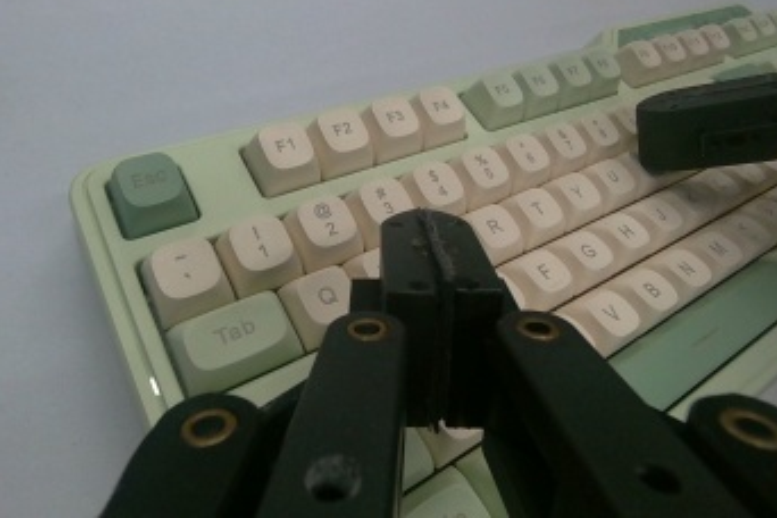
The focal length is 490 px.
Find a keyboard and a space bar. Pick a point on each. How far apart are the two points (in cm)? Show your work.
Keyboard: at (673, 260), depth ≈ 15.4 cm
Space bar: at (682, 351), depth ≈ 13.5 cm
Offset across the image ≈ 2.6 cm
Depth offset = 15.4 − 13.5 = 1.9 cm
Straight-line distance = √(offset across the image² + depth offset²) = √(2.6² + 1.9²) = 3.2 cm
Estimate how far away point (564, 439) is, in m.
0.05
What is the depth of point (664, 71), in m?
0.22
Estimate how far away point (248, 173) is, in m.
0.14
